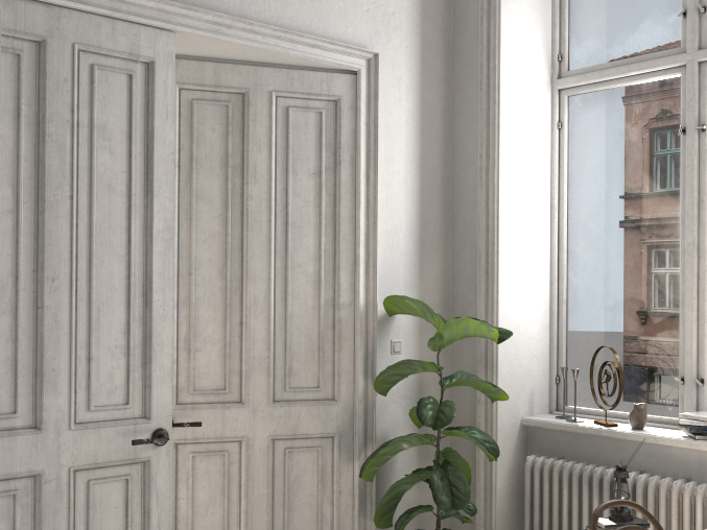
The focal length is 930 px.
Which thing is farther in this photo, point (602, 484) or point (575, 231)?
point (575, 231)

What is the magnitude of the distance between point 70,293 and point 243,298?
1046 millimetres

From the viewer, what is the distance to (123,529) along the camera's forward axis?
406 cm

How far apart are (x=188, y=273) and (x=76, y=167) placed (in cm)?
91

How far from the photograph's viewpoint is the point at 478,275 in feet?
16.9

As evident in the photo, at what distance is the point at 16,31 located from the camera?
3.78m

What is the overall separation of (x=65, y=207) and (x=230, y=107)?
1.17 m

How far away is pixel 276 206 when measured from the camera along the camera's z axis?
15.8 feet

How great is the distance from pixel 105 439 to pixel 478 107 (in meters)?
2.68

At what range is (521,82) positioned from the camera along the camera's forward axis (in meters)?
5.25

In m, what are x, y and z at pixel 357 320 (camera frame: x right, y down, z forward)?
(0.02, 0.30, 4.89)

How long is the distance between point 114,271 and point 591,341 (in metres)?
2.69

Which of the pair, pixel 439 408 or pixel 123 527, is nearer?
pixel 123 527

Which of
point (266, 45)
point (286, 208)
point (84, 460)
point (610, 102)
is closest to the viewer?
point (84, 460)

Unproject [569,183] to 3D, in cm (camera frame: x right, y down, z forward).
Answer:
(126, -48, 537)

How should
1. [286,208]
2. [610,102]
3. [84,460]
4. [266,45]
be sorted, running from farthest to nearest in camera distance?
[610,102], [286,208], [266,45], [84,460]

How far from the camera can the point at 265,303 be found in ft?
15.6

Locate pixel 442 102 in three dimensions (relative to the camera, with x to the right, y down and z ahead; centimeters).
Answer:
(51, -94, 535)

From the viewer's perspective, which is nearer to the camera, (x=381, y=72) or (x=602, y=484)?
(x=602, y=484)

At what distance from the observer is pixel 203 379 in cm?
468

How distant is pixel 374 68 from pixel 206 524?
2.53 m

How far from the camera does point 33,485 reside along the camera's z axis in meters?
3.80

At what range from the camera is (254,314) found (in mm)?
4743
